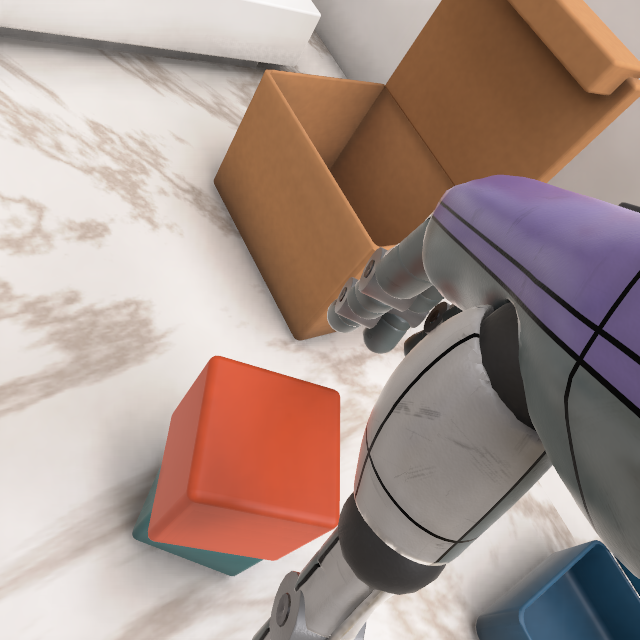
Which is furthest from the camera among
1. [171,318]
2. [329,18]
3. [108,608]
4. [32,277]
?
[329,18]

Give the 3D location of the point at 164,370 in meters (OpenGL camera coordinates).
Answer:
(-0.079, -0.026, -0.289)

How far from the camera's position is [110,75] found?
0.39m

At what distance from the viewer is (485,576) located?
12.39 inches

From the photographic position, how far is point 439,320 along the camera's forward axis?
0.684ft

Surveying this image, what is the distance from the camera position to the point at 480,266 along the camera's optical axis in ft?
0.33

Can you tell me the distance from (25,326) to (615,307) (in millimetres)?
265

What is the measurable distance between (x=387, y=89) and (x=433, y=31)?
0.154ft

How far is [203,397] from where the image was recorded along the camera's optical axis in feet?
0.59

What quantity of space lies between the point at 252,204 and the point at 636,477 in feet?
1.02

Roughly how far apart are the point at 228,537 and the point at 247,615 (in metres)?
0.08

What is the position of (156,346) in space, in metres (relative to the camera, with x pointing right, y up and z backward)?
(-0.085, -0.014, -0.294)

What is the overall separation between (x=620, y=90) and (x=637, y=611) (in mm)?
275

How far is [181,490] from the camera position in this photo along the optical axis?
168 millimetres

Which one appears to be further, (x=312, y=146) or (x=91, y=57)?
(x=91, y=57)

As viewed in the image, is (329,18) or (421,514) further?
(329,18)

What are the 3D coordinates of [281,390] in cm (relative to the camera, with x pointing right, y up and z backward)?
(-1.3, -2.4, -19.3)

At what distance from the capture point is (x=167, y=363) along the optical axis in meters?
0.29

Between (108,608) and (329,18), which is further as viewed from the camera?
(329,18)

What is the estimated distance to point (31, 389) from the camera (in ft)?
0.83

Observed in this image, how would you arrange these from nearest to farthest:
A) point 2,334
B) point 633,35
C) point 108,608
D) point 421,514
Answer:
point 421,514, point 108,608, point 2,334, point 633,35

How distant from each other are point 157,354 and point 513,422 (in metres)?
0.24

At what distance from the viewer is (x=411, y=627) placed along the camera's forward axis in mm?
278
